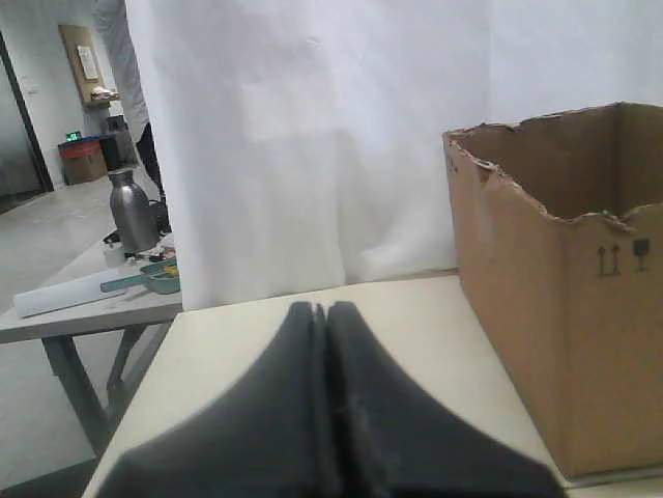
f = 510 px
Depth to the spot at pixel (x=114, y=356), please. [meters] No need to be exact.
Looks like 1.89 meters.

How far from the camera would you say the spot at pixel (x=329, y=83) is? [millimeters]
It's roughly 616 millimeters from the lens.

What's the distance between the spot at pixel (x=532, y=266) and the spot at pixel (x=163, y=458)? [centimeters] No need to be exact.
They're about 33 centimeters apart.

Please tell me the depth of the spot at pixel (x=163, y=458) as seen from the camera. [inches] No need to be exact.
About 2 inches from the camera.

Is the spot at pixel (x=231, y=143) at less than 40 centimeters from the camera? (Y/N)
N.

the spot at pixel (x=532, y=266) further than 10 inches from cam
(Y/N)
Y.

